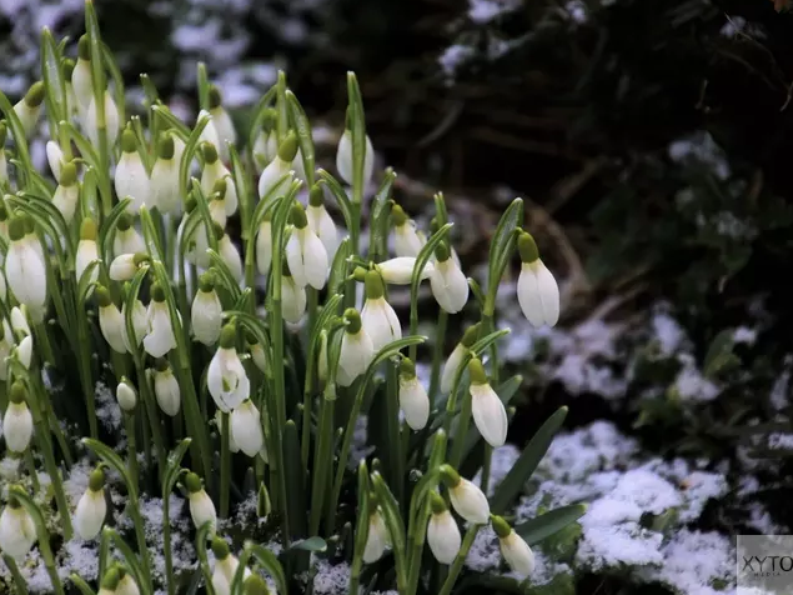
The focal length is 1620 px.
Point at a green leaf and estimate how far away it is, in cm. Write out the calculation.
Location: (527, 463)
Edge pixels: (492, 511), (565, 406)
Apparent span = sqrt((565 - 492)**2 + (511 - 406)**2) = 128 px
Real span ~ 4.0 cm
Distance = focal length * real span / apparent span = 1620 * 4.0 / 128 = 50.6 cm
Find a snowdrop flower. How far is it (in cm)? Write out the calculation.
Location: (536, 286)
Edge pixels: (523, 233), (545, 324)
Apparent span = sqrt((545 - 523)**2 + (324 - 233)**2) = 94 px
Real span ~ 2.6 cm
Distance = focal length * real span / apparent span = 1620 * 2.6 / 94 = 44.8 cm
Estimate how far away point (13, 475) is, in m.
0.496
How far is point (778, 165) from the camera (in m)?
0.625
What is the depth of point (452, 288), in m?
0.462
